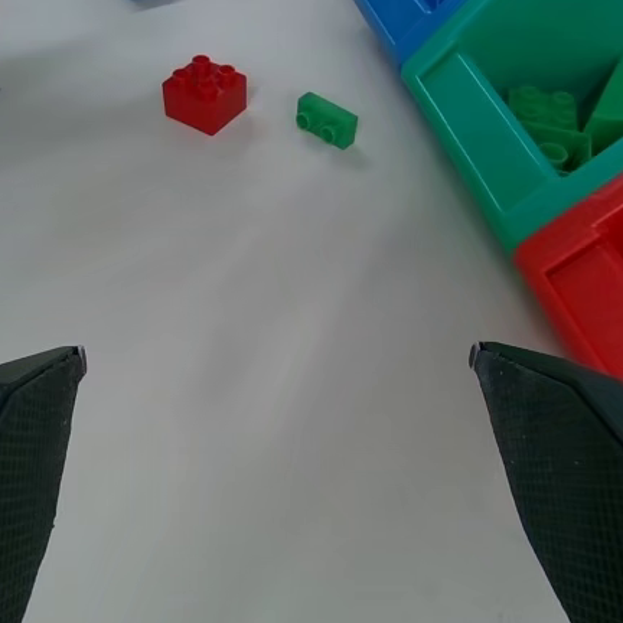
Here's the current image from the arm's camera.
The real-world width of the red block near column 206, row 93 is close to 41 mm.
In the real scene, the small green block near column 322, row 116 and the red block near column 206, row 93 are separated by 58 mm, point to point.
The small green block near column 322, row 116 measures 17 mm across.
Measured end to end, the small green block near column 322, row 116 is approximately 33 mm.
